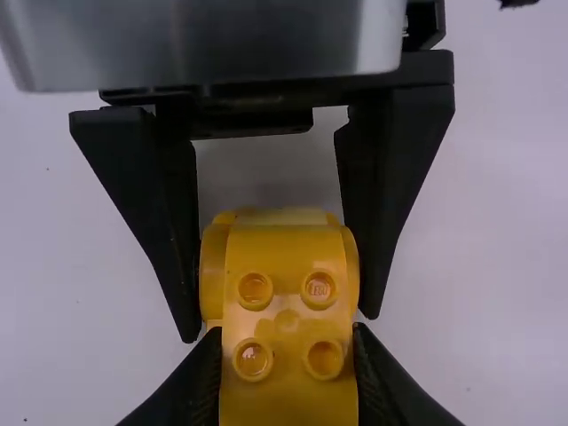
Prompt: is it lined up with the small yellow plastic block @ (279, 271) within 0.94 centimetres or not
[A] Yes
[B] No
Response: [B]

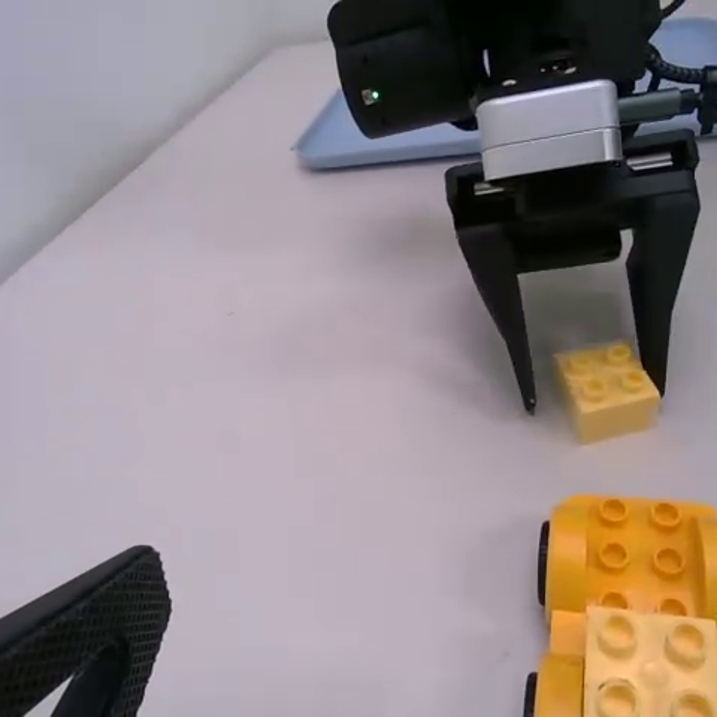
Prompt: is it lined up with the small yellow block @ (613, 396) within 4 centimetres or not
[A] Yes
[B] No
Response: [B]

